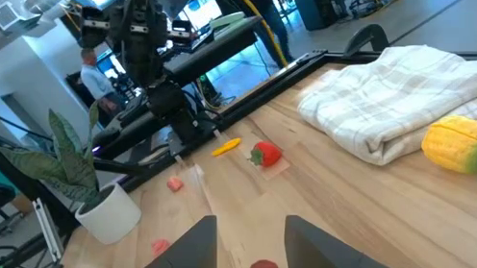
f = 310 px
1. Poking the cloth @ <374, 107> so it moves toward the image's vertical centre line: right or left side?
right
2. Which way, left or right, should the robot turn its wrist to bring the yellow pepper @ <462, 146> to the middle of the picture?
right
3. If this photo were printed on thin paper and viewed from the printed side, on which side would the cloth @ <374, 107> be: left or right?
right
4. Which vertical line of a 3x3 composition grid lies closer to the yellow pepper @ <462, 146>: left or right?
right
